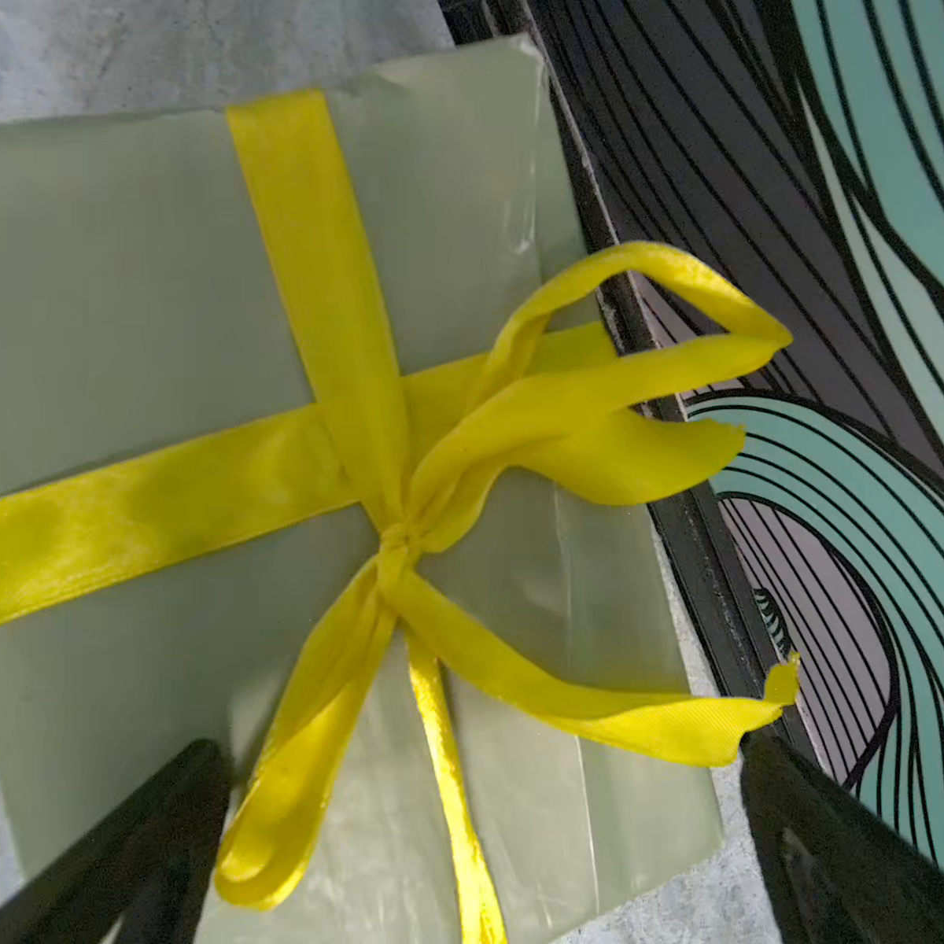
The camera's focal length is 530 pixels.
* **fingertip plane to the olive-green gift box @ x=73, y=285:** 0.03m.
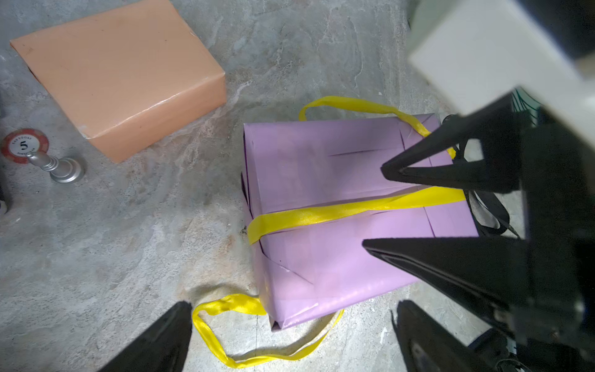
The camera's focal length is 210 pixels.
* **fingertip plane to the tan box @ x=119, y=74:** 0.20m.
